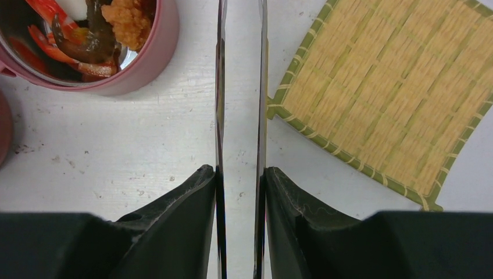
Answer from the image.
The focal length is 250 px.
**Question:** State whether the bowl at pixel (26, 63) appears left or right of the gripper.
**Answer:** left

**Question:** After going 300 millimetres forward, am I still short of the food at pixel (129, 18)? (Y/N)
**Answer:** N

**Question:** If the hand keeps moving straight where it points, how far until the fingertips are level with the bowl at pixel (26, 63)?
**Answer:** 9.5 centimetres

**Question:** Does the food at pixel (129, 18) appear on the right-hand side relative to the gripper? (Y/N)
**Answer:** N

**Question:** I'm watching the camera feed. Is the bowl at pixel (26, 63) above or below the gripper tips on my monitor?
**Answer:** above

